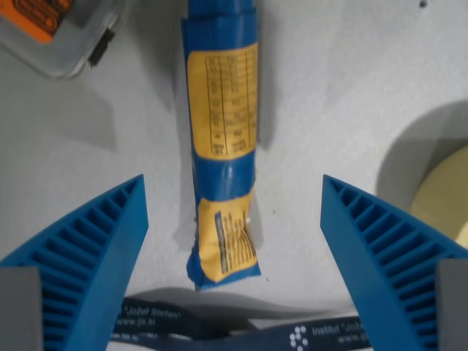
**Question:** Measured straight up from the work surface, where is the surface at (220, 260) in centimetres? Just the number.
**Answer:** 3.0

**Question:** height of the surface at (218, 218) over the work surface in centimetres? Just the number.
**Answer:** 3.1

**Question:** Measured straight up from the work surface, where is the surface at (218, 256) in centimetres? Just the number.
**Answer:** 3.0

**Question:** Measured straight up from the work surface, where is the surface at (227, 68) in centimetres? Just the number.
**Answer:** 3.5

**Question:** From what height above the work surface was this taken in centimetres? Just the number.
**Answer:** 22.7

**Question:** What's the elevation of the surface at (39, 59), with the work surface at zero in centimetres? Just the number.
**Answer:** 1.8

